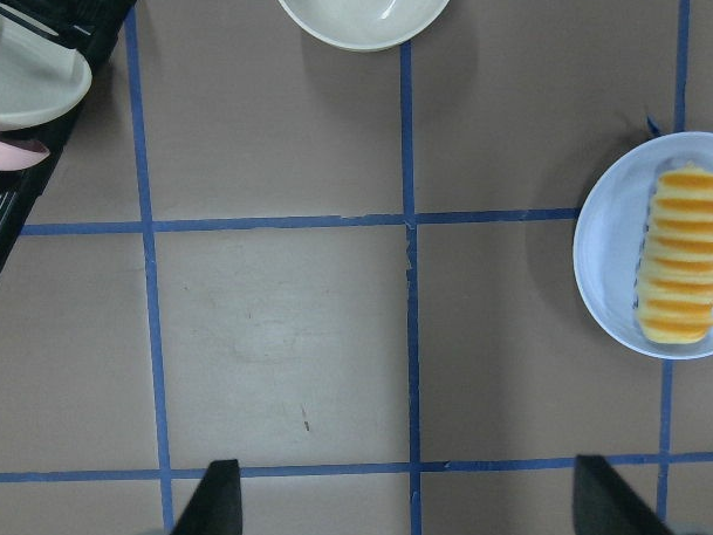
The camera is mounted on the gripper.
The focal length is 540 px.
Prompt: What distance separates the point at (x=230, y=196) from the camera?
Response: about 494 millimetres

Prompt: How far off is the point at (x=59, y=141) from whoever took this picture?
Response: about 477 millimetres

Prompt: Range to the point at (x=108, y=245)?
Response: about 500 millimetres

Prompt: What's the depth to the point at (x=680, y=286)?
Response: about 458 millimetres

